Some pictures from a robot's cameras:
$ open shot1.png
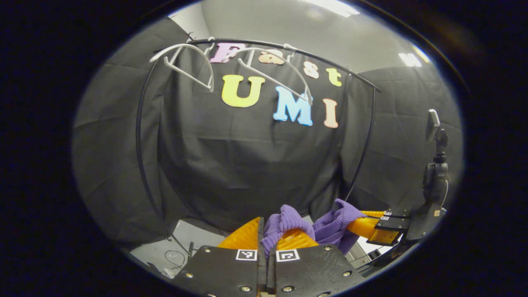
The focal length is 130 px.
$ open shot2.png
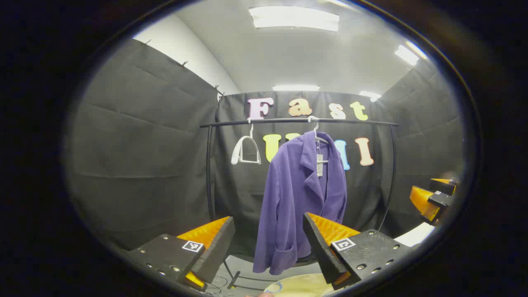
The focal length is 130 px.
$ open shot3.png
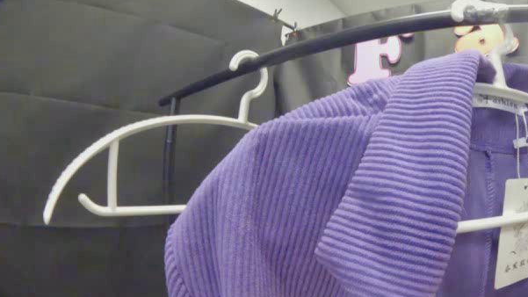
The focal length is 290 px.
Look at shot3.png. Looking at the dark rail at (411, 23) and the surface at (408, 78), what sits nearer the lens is the surface at (408, 78).
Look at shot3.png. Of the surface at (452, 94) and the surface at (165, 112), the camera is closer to the surface at (452, 94).
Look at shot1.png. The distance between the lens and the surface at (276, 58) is 0.907 m.
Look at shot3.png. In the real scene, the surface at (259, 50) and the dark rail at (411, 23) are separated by 1.220 m, point to point.
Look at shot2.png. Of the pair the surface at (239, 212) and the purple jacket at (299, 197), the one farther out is the surface at (239, 212).
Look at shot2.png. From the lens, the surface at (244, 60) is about 2.038 m away.
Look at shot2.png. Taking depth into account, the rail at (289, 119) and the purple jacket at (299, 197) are 0.342 m apart.
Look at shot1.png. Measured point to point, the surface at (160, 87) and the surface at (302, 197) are 1.715 m apart.
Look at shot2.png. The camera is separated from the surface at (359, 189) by 0.886 m.
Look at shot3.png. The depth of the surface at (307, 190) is 0.125 m.
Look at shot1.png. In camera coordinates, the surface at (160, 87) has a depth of 0.733 m.
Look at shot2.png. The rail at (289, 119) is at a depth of 0.519 m.
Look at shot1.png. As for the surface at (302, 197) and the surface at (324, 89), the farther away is the surface at (302, 197).
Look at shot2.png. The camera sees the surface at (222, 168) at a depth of 1.231 m.
